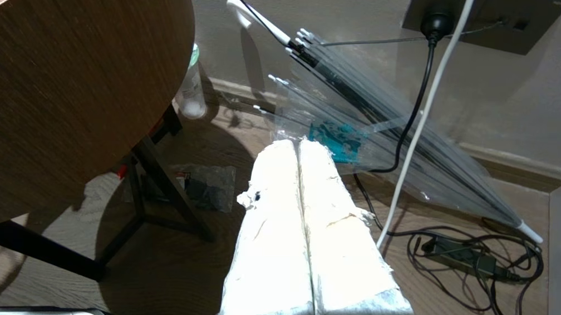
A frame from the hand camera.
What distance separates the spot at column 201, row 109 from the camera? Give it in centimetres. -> About 86.4 cm
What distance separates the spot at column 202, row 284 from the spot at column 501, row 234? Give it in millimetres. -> About 593 mm
